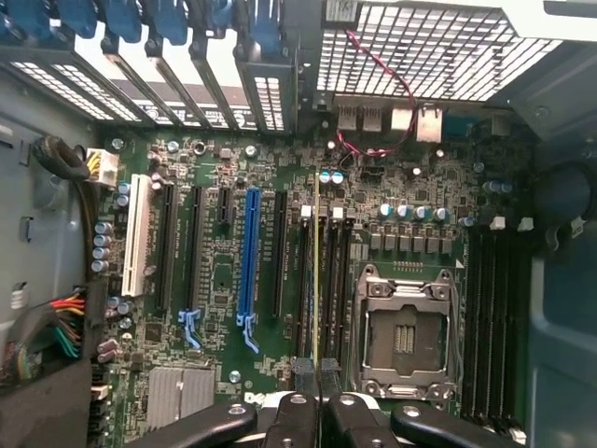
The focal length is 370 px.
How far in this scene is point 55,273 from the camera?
24.0 centimetres

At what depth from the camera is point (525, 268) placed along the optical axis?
0.27 meters

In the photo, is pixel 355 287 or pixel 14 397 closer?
pixel 14 397

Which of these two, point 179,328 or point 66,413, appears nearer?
point 66,413

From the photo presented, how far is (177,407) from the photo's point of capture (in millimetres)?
256

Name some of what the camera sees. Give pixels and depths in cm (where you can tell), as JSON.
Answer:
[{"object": "ram", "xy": [317, 271]}, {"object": "CPU socket", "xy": [406, 330], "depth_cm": 26.7}]

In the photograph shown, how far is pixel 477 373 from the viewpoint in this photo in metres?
0.27

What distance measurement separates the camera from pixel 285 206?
26.6 centimetres

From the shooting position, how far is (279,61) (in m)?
0.17

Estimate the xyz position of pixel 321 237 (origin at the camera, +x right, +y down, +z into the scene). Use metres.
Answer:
(0.017, 0.007, 0.271)

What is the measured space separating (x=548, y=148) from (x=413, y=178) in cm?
9.5

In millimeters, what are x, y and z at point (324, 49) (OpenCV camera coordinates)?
(14, -93, 190)

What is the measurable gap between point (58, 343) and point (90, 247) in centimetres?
6.8

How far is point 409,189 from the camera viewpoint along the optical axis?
274mm

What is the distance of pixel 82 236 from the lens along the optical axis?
0.27 m

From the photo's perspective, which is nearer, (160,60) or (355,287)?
(160,60)

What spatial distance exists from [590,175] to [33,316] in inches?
13.32

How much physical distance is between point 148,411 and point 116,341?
5.5 centimetres
